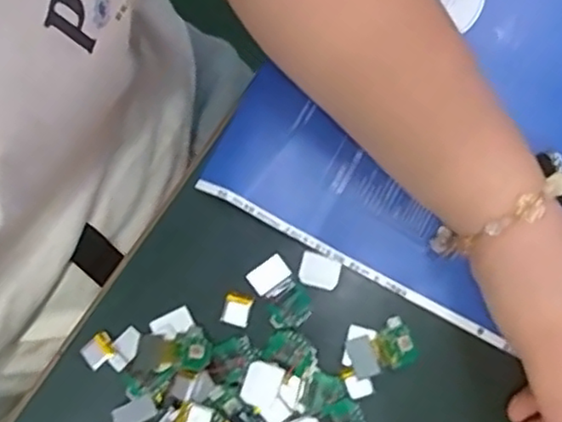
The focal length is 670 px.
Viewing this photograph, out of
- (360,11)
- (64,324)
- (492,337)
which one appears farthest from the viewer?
(64,324)

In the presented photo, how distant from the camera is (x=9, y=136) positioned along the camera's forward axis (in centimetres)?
24.9

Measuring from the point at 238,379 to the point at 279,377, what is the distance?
2.1cm

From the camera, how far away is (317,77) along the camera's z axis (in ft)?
1.156

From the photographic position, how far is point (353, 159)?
15.10 inches

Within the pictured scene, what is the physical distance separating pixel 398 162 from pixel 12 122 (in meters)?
0.194

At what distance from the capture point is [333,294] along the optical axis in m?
0.367

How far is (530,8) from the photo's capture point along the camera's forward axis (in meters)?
0.410

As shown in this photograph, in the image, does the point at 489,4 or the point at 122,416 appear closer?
the point at 122,416

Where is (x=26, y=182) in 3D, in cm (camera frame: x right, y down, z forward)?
(-10.8, -1.2, 28.1)

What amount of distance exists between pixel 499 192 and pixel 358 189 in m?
0.086

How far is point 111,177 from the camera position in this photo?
0.397 m

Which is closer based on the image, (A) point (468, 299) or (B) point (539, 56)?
(A) point (468, 299)

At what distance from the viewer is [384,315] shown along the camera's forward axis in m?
0.365

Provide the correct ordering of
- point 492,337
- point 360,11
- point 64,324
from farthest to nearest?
point 64,324
point 492,337
point 360,11

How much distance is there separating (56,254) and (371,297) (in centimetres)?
18.0

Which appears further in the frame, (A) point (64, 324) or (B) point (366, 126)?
(A) point (64, 324)

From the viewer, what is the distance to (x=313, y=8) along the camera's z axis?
0.328m

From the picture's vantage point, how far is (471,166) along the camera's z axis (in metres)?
0.327

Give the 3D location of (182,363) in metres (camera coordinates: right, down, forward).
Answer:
(-0.051, 0.079, 0.343)

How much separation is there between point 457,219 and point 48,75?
210 millimetres

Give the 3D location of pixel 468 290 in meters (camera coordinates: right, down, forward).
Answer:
(0.103, 0.044, 0.370)
